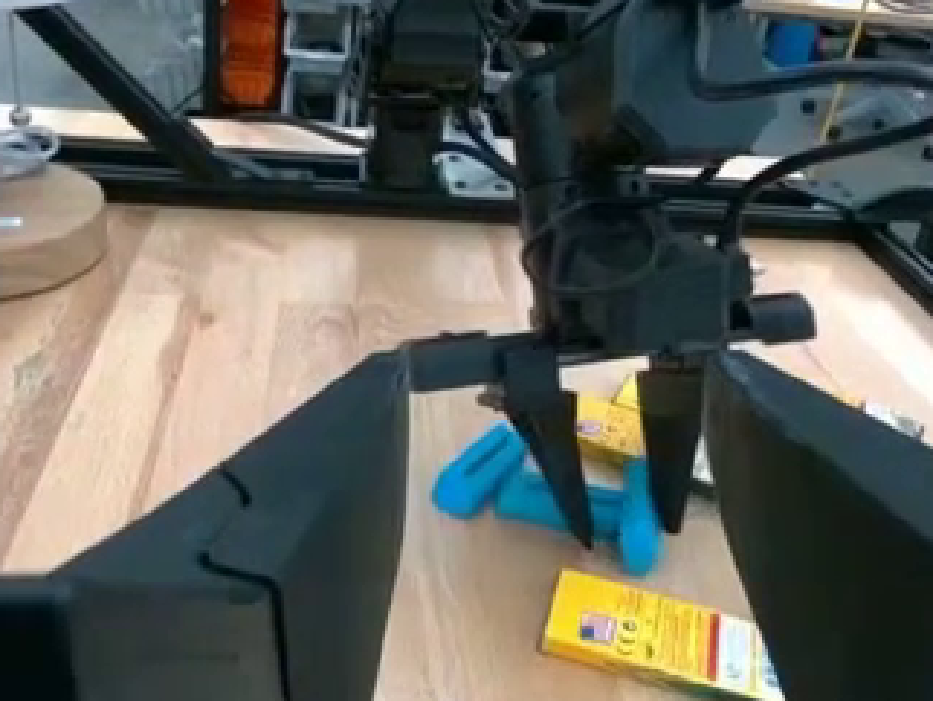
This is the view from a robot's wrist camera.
I need to know whether the blue eraser @ (482,467) is less than 22 inches from the hand's fingertips. (yes/no)
=> Yes.
In end-effector terms, how much left/right and up/down until the tool tip points at the yellow box @ (630,630)? Give it in inches.
=> Right by 2.0 inches, down by 8.4 inches.
What's the depth to the yellow box @ (630,630)? Give it in inches.
=> Around 14.0 inches.
